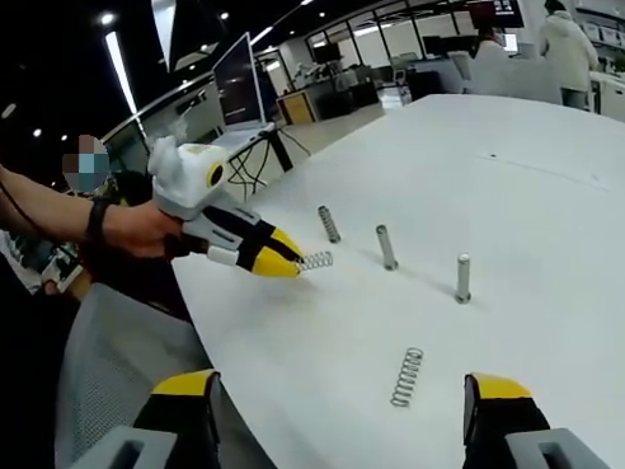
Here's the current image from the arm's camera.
pixel (226, 291) depth (from camera) - 40.4 cm.
distance from camera to pixel (362, 267) - 33.0 cm.
Euclidean distance pixel (257, 327) to pixel (362, 267) - 15.2 cm.
pixel (383, 186) farther than pixel (292, 394) by - 25.1 cm.
range to pixel (454, 287) - 25.1 cm.
pixel (257, 327) or pixel (183, 383) nearer camera - Pixel (183, 383).
